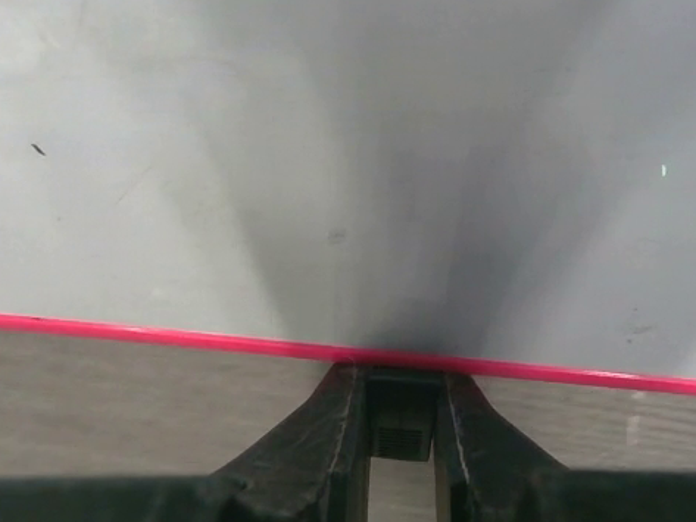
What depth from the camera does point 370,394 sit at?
13.1 cm

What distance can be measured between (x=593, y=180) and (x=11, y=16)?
0.427 feet

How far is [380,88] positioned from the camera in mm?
138

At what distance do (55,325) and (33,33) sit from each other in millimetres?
66

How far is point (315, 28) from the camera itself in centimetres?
13.8

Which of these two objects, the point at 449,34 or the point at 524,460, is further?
the point at 449,34

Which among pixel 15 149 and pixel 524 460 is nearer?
pixel 524 460

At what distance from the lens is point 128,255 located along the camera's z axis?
6.01 inches

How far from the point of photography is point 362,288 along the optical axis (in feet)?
0.478

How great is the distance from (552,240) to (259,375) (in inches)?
3.02

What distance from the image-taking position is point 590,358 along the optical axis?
0.141 meters

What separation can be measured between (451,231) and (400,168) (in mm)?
18

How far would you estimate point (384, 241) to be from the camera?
5.63 inches

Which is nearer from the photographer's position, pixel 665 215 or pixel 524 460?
pixel 524 460

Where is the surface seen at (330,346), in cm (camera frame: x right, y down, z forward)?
(-0.4, 2.0, 14.9)

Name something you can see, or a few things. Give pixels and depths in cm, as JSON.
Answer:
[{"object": "white board", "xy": [392, 125], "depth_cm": 13.8}]

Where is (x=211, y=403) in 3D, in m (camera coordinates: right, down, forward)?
(-0.033, 0.035, 0.160)

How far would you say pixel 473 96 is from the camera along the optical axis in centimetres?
13.5
